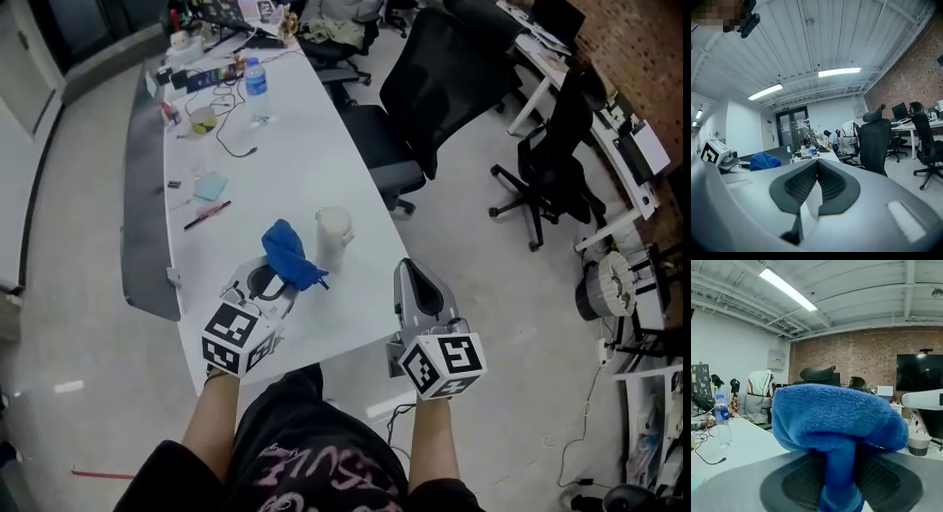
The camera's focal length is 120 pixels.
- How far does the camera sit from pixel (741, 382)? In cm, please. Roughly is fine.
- 295 centimetres.
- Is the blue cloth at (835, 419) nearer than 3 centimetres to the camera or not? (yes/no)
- No.
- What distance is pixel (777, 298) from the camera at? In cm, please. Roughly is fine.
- 222 centimetres.
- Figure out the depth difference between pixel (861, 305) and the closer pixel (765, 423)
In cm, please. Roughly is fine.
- 71 centimetres.
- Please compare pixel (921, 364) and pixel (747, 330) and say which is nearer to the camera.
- Pixel (921, 364).
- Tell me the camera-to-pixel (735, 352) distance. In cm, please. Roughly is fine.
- 277 centimetres.
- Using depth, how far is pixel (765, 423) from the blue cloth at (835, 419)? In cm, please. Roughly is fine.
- 171 centimetres.
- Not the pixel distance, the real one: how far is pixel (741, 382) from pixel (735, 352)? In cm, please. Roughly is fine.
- 80 centimetres.
